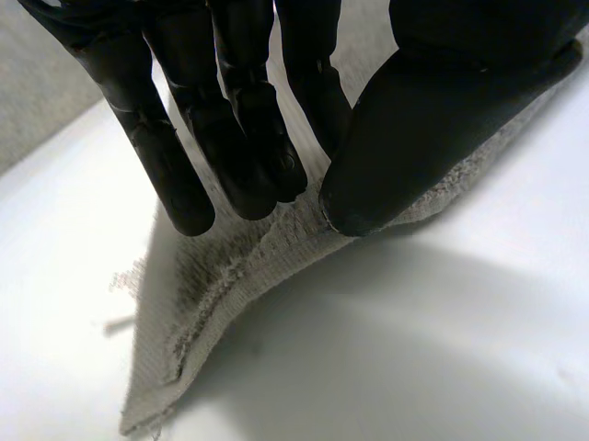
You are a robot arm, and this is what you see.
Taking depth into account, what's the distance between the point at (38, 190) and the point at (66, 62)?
The distance is about 283 millimetres.
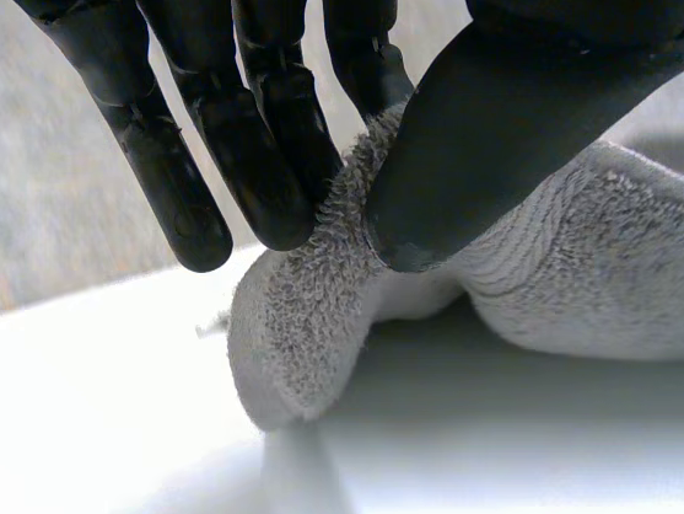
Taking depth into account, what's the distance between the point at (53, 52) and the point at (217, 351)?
The distance is about 349 millimetres.
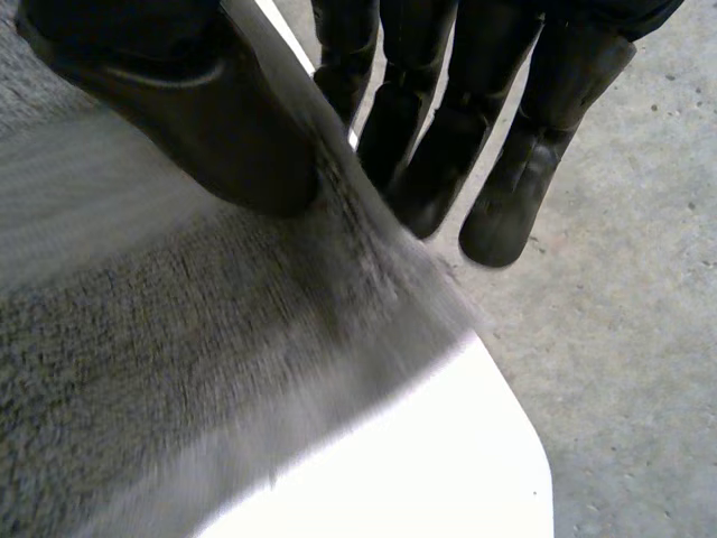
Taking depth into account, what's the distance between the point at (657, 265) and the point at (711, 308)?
The distance is about 65 millimetres.
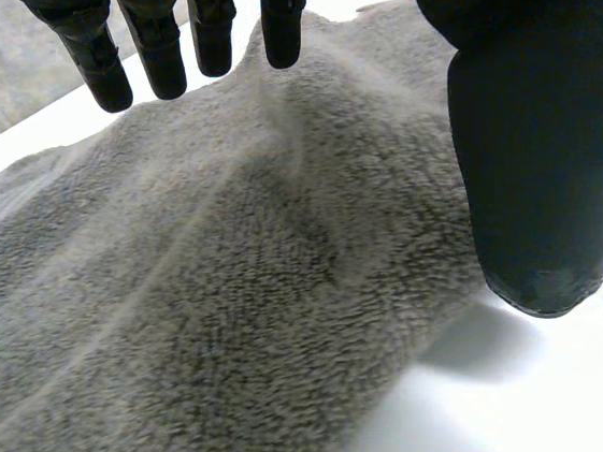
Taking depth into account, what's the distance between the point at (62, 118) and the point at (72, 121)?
The distance is about 34 millimetres.
